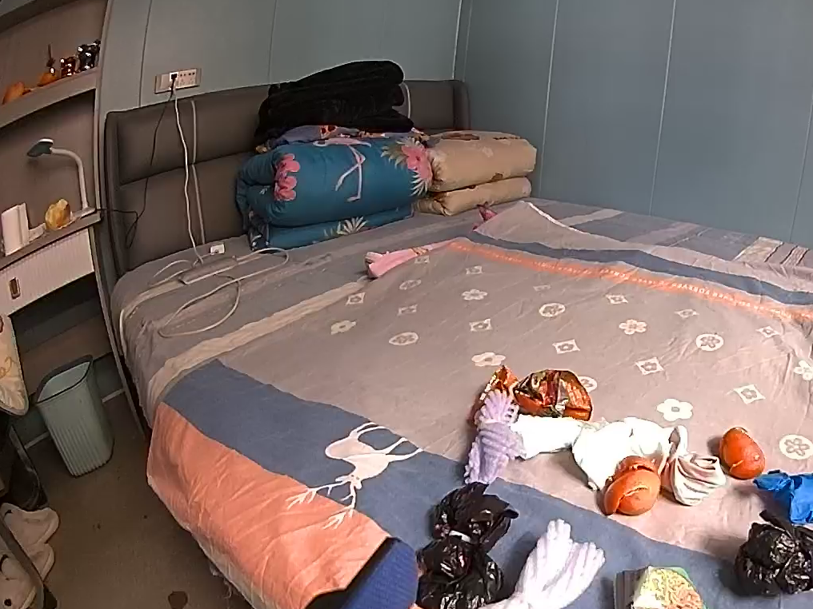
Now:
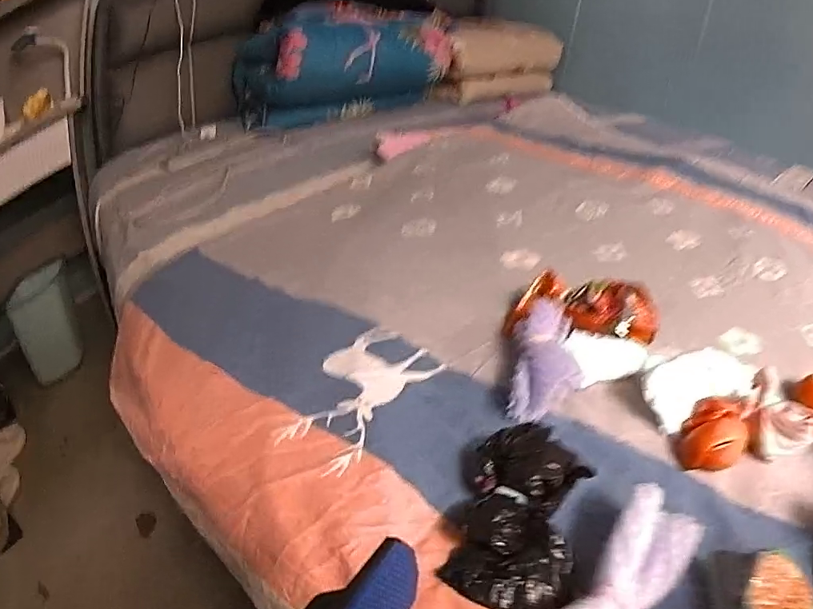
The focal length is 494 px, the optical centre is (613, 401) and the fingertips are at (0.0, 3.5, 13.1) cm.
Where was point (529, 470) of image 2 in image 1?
[469, 516]
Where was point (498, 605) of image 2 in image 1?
out of view
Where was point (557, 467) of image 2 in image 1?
[490, 512]
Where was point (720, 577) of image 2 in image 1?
[621, 591]
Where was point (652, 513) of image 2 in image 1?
[560, 542]
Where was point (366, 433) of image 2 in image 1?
[356, 498]
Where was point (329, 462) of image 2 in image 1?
[328, 519]
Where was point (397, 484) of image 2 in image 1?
[377, 533]
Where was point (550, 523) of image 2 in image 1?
[487, 554]
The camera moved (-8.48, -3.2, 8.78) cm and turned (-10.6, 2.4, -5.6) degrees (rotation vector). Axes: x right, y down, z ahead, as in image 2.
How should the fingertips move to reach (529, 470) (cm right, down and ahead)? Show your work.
Match in image 1: (469, 516)
Lens distortion: too large to triangulate
Depth by eye ≈ 29.2 cm
Right of the camera ≈ -5.1 cm
Down from the camera ≈ 4.2 cm
Offset = (right, down, depth) − fingertips = (-5.1, 4.2, 29.2) − (0.0, 3.5, 13.1) = (-5.1, 0.7, 16.1) cm
Between the fingers? no
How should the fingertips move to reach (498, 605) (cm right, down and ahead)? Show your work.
Match in image 1: out of view, so can't triangulate
Depth by eye ≈ 25.1 cm
Right of the camera ≈ -6.3 cm
Down from the camera ≈ 11.3 cm
Offset = (right, down, depth) − fingertips = (-6.3, 11.3, 25.1) − (0.0, 3.5, 13.1) = (-6.3, 7.8, 12.0) cm
Between the fingers? no
